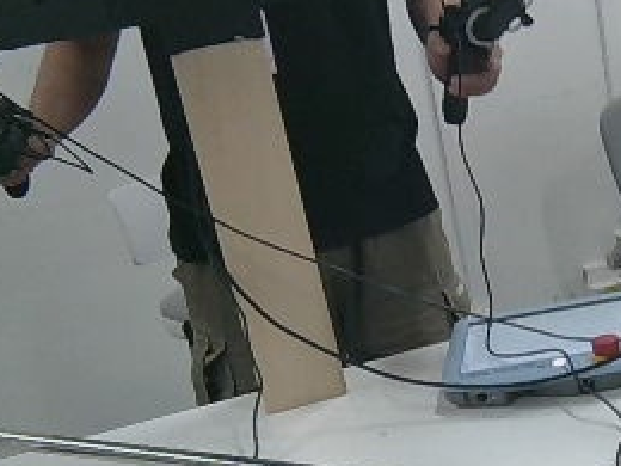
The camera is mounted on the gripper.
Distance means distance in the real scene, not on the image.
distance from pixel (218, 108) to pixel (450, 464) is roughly 0.4 m
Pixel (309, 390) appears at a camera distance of 1.2 m.
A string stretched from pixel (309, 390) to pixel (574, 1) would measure 1.6 m.
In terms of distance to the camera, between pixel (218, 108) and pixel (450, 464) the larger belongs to pixel (218, 108).
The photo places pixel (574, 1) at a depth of 2.6 m.
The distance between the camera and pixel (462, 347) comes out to 1.2 m.
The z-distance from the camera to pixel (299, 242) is 1.2 m.
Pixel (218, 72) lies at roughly 1.2 m from the camera.
